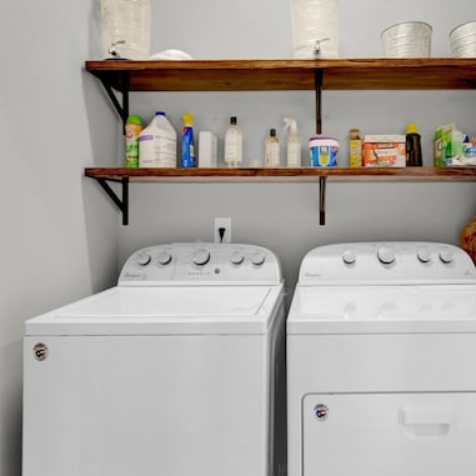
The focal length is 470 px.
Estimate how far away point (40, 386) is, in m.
1.269
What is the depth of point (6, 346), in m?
1.384
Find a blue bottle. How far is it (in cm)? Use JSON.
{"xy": [188, 141], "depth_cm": 192.5}
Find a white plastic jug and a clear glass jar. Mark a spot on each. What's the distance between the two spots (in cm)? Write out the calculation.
White plastic jug: at (158, 143), depth: about 184.4 cm
Clear glass jar: at (315, 18), depth: about 180.6 cm
Gap across the image: about 77.8 cm
Depth gap = 184.4 - 180.6 = 3.8 cm
Straight-line distance = sqrt(gap across the image^2 + depth gap^2) = sqrt(77.8^2 + 3.8^2) = 77.9 cm
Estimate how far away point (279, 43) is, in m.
2.050
